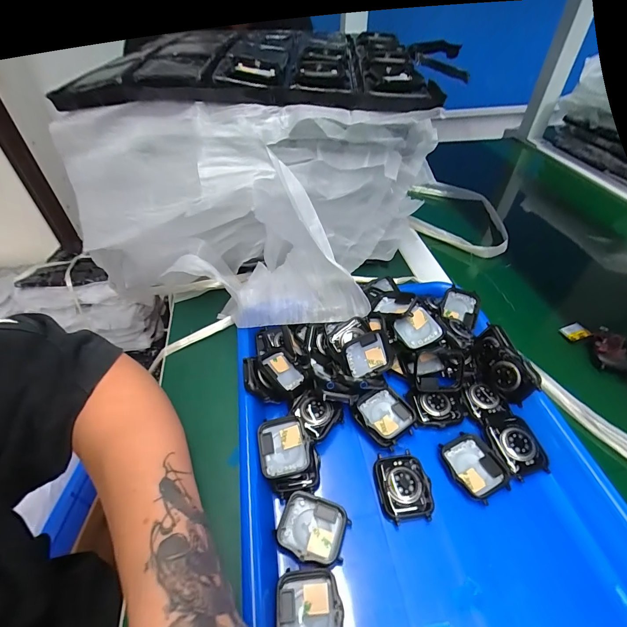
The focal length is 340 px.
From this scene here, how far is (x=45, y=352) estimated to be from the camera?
0.24 m

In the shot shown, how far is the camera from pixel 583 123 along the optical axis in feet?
2.16

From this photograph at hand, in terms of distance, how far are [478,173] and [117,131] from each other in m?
0.87

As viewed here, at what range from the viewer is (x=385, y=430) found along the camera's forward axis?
280mm

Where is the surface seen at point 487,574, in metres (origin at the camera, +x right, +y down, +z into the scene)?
(0.113, 0.169, 0.224)

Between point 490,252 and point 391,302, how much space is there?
204mm

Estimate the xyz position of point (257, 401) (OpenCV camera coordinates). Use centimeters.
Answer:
(-4.7, 7.4, 29.0)

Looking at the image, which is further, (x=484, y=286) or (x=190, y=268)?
(x=484, y=286)

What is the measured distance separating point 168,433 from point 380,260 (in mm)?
312

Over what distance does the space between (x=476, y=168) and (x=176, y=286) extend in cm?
83.4

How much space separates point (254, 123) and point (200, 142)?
0.174 ft

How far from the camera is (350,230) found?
400 mm

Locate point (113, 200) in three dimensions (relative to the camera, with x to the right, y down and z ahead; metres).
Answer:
(-0.191, -0.108, 0.328)

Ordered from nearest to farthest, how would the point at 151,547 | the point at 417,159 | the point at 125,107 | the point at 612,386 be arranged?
the point at 151,547, the point at 125,107, the point at 417,159, the point at 612,386

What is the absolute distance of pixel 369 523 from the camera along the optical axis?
24.7 cm

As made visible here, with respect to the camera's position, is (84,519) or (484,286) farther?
(484,286)

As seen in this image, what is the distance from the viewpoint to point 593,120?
63.8cm

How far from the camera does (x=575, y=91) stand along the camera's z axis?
67.5 centimetres

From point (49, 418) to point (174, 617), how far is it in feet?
0.53

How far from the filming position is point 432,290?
37.7cm

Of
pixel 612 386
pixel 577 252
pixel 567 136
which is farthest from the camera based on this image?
pixel 577 252

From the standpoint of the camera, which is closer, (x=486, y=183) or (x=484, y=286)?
(x=486, y=183)

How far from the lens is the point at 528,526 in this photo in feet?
0.79
